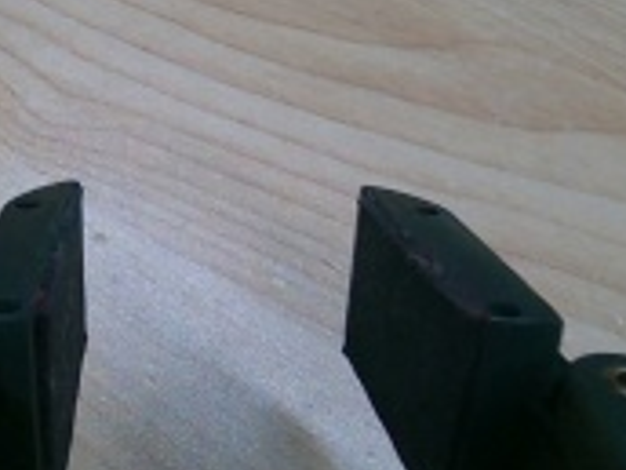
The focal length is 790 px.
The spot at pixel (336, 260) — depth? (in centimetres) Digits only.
14.2

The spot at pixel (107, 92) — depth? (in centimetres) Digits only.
15.5

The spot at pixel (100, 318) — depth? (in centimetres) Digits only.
12.7

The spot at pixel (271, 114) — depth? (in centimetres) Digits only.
15.9

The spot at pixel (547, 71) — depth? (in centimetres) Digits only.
17.8

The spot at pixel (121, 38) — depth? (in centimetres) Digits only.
16.5

